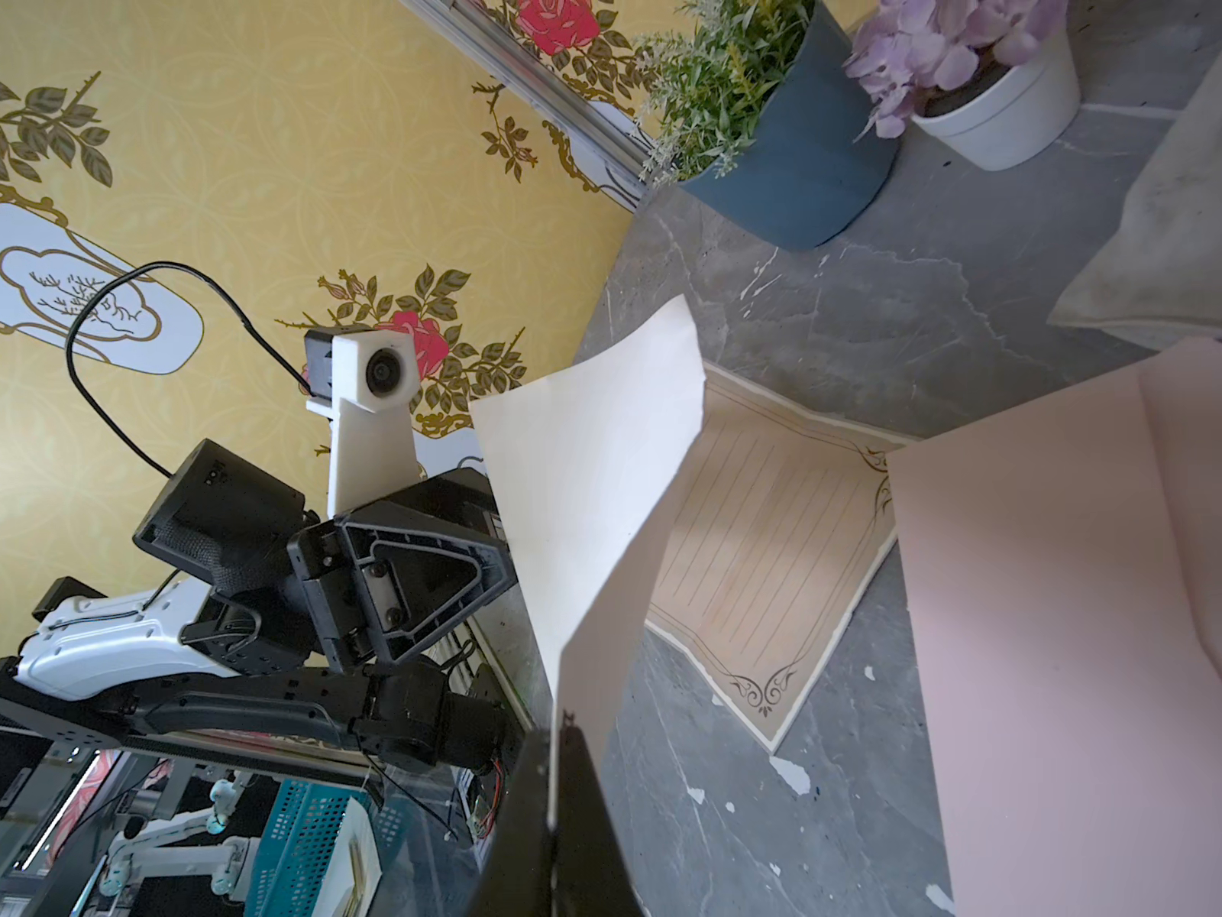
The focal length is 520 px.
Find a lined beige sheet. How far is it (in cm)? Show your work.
Location: (784, 520)
Edges: (737, 711), (809, 414)
Span in pixels = sqrt((809 - 737)**2 + (711 - 414)**2) = 306 px
Actual span ~ 19.2 cm
Distance = focal length * actual span / span in pixels = 520 * 19.2 / 306 = 32.6 cm
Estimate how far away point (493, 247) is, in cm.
78.9
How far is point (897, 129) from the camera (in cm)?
31.1
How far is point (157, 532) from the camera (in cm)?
26.1
